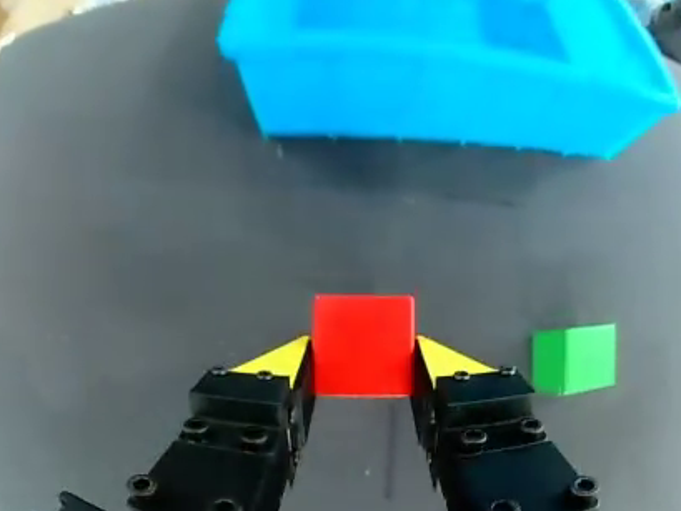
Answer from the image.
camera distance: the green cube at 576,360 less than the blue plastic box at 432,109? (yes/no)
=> yes
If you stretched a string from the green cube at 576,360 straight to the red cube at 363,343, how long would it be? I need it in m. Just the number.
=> 0.093
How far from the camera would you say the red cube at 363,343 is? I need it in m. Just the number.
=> 0.115
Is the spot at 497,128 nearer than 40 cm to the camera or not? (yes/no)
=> yes
